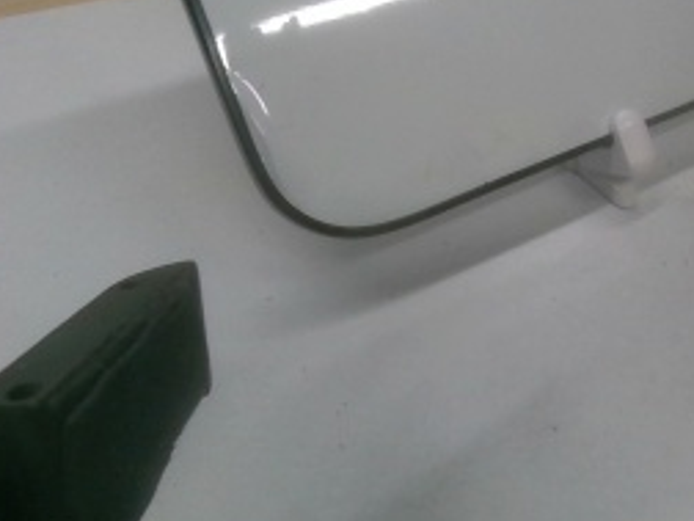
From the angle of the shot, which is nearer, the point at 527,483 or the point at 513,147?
the point at 527,483

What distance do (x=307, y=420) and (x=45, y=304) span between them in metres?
0.098

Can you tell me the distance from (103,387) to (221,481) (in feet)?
0.329

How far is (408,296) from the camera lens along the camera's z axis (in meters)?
0.192

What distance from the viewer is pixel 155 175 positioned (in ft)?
0.796

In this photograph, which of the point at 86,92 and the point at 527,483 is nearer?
the point at 527,483

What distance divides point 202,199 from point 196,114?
0.187 ft

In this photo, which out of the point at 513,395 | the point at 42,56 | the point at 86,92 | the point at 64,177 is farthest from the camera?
the point at 42,56

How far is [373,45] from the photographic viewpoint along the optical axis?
0.171 metres

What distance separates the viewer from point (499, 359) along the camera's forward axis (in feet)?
0.570

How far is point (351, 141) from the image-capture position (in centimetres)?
17.1

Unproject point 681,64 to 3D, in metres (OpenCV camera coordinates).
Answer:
(0.121, -0.071, 0.202)

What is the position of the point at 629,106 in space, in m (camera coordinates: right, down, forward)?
(0.098, -0.054, 0.197)

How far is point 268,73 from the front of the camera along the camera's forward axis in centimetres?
16.4

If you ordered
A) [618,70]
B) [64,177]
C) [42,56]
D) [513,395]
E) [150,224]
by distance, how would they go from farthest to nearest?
[42,56], [64,177], [150,224], [618,70], [513,395]

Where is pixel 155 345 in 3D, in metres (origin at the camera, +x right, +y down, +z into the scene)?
(-0.024, 0.011, 0.078)

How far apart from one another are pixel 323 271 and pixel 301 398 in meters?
0.047

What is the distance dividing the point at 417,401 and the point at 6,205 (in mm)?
172

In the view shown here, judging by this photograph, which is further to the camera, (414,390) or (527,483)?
(414,390)

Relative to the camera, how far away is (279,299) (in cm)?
19.6

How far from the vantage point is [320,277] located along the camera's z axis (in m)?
0.201

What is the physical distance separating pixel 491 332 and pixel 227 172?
123mm

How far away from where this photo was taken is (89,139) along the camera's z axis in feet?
0.855
